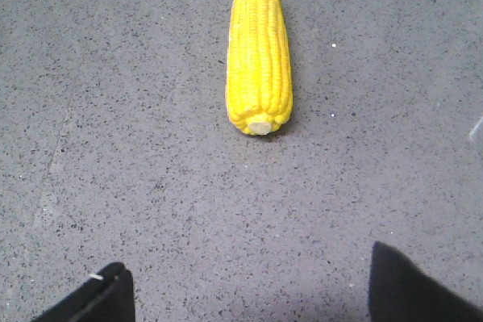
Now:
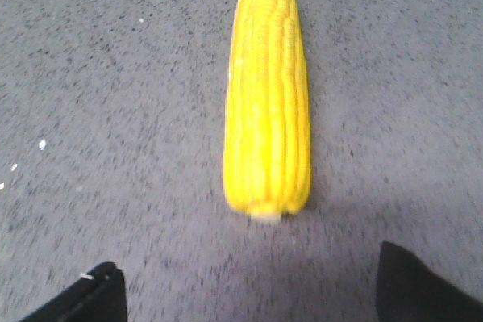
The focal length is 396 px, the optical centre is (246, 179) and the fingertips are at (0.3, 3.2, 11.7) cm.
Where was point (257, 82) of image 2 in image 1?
[249, 35]
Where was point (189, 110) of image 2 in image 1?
[199, 73]
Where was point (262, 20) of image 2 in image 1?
[252, 0]
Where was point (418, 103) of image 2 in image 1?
[377, 64]
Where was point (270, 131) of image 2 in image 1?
[260, 63]
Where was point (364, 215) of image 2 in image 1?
[337, 137]
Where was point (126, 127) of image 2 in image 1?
[151, 84]
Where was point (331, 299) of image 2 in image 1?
[313, 191]
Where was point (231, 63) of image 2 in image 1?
[231, 30]
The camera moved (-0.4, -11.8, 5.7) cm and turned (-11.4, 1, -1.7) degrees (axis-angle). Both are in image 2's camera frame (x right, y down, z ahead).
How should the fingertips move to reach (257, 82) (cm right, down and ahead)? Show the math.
In image 1: (249, 35)
Lens distortion: small
Without the rotation = (249, 35) rotated by (11.4, -1, 1.7) degrees = (248, -62)
Disparity in y = -62 - 82 = -144 px
Pixels from centre = -62 - 179 = -241 px
Depth = (focal length * move down - pixels from centre * move ahead) / disparity = (396 * (-11.8) - (-241) * 5.7) / (-144) = (-4672.8 - (-1373.7)) / (-144) = -3299.1 / (-144) = 22.9 cm
Right of the camera = (x - centre x) * depth / focal length = (257 - 246) * 22.9 / 396 = 0.6 cm
Down from the camera = (y - centre y) * depth / focal length = (82 - 179) * 22.9 / 396 = -5.6 cm
Offset = (right, down, depth) - fingertips = (0.6, -5.6, 22.9) - (0.3, 3.2, 11.7) = (0.3, -8.8, 11.2) cm
Between the fingers? no
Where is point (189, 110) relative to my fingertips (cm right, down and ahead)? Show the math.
In image 1: (199, 73)
Lens distortion: small
Without the rotation = (199, 73) rotated by (11.4, -1, 1.7) degrees = (193, -19)
Disparity in y = -19 - 110 = -129 px
Pixels from centre = -19 - 179 = -198 px
Depth = (focal length * move down - pixels from centre * move ahead) / disparity = (396 * (-11.8) - (-198) * 5.7) / (-129) = (-4672.8 - (-1128.6)) / (-129) = -3544.2 / (-129) = 27.5 cm
Right of the camera = (x - centre x) * depth / focal length = (189 - 246) * 27.5 / 396 = -4.0 cm
Down from the camera = (y - centre y) * depth / focal length = (110 - 179) * 27.5 / 396 = -4.8 cm
Offset = (right, down, depth) - fingertips = (-4.0, -4.8, 27.5) - (0.3, 3.2, 11.7) = (-4.3, -8.0, 15.8) cm
Between the fingers? no
